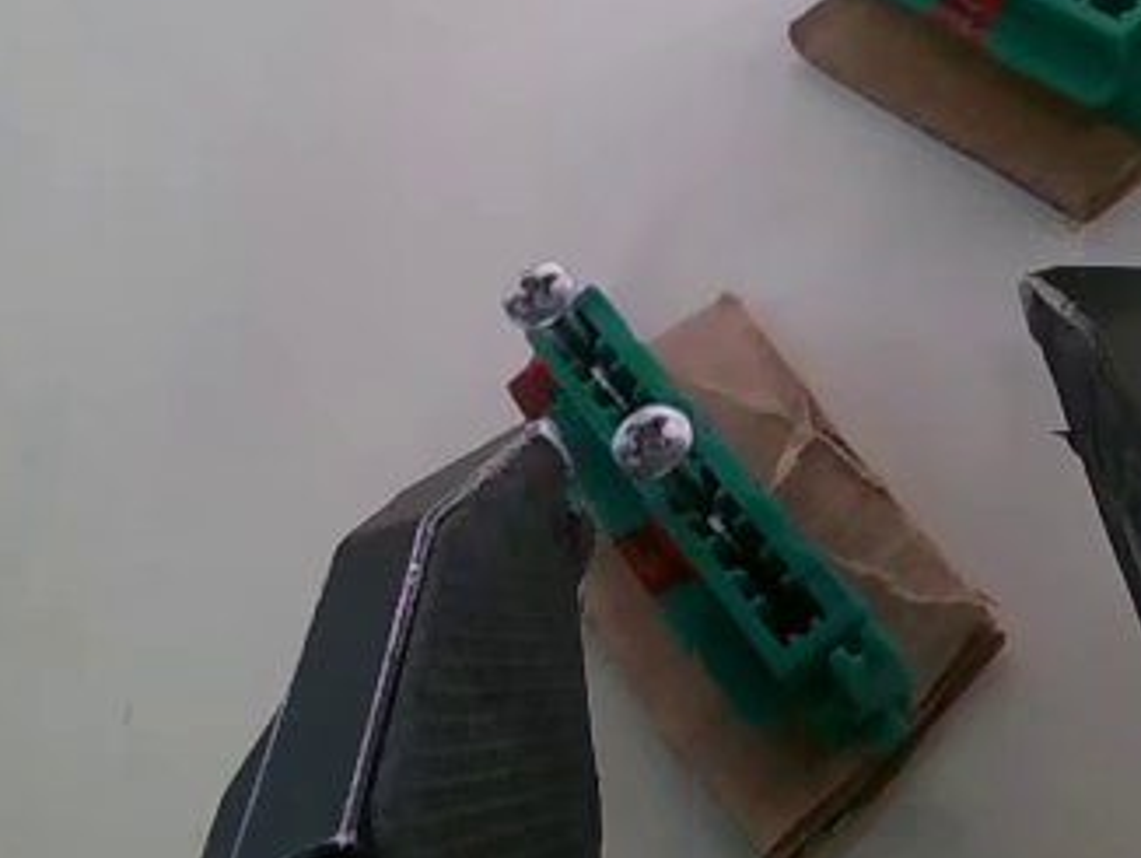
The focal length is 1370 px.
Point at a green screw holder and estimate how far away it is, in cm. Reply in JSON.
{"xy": [757, 604], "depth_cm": 11.1}
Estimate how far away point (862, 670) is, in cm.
10.9
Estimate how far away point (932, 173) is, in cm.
15.5
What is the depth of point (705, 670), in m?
0.120
